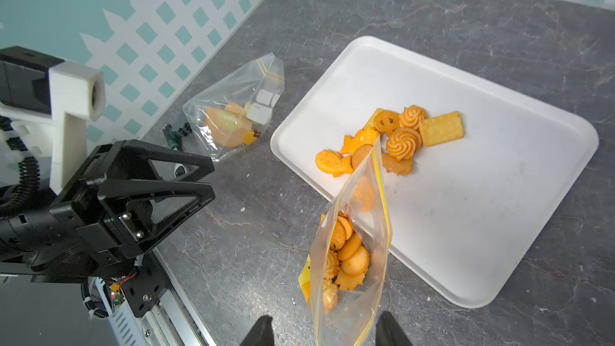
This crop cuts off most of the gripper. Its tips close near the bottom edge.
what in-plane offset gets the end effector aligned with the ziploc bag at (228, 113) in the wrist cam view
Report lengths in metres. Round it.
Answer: left by 0.15, up by 0.04
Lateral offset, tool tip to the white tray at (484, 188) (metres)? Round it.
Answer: right by 0.21
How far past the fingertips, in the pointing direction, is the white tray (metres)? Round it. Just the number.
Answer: 0.22
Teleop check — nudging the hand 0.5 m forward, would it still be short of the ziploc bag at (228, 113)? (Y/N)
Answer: N.
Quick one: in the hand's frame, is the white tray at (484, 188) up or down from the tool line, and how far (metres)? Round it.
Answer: down by 0.03
